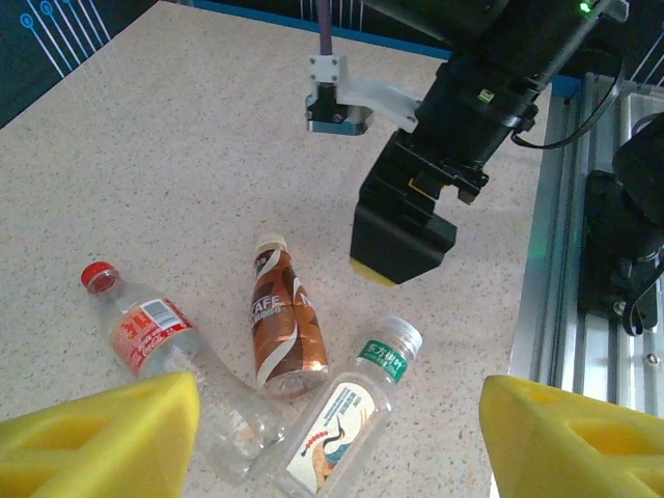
Q1. Would a robot that believes the red cap seen at (98,267) is further left than the white cap seen at (268,238) in this view be mistaken?
[a] no
[b] yes
A1. [a] no

Q2. If the red cap seen at (98,267) tows the white cap seen at (268,238) behind it, which way is the pair heading in the image, left or right?
[a] right
[b] left
A2. [b] left

